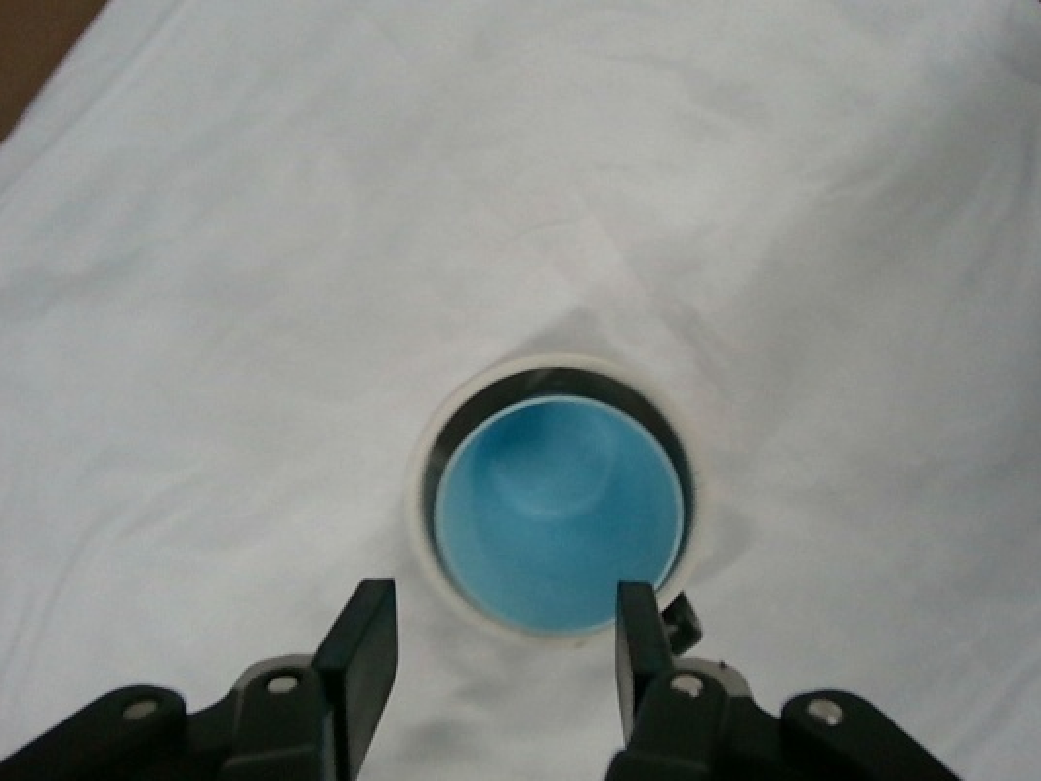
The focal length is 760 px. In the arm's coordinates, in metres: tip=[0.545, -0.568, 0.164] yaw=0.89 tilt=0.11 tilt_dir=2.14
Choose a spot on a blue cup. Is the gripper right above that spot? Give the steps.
Blue cup: at (561, 518)
Spot straight below the gripper: (512, 548)
Gap right in the image ≈ 0.018 m
Gap up in the image ≈ 0.006 m
Image right, in the arm's axes = (cos(yaw), sin(yaw)) = (cos(0.89), sin(0.89)) = (0.629, 0.777)
Image up, in the arm's axes = (-sin(yaw), cos(yaw)) = (-0.777, 0.629)
Move = gap right * image right + gap up * image up = 0.018 * (0.629, 0.777) + 0.006 * (-0.777, 0.629) = (0.007, 0.018) m
Goal = tip + move = (0.545, -0.568) + (0.007, 0.018) = (0.552, -0.550) m
Length of the move = sqrt(0.007^2 + 0.018^2) = 0.019 m
Lined up (within 0.02 m)? 0.019 < 0.02, so yes
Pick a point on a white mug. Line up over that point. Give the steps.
White mug: at (434, 518)
Spot straight below the gripper: (512, 548)
Gap right in the image ≈ -0.023 m
Gap up in the image ≈ 0.019 m
Image right, in the arm's axes = (cos(yaw), sin(yaw)) = (cos(0.89), sin(0.89)) = (0.629, 0.777)
Image up, in the arm's axes = (-sin(yaw), cos(yaw)) = (-0.777, 0.629)
Move = gap right * image right + gap up * image up = -0.023 * (0.629, 0.777) + 0.019 * (-0.777, 0.629) = (-0.029, -0.006) m
Goal = tip + move = (0.545, -0.568) + (-0.029, -0.006) = (0.516, -0.574) m
Length of the move = sqrt((-0.029)^2 + (-0.006)^2) = 0.030 m
Lined up before moving (within 0.02 m)? 0.030 >= 0.02, so no
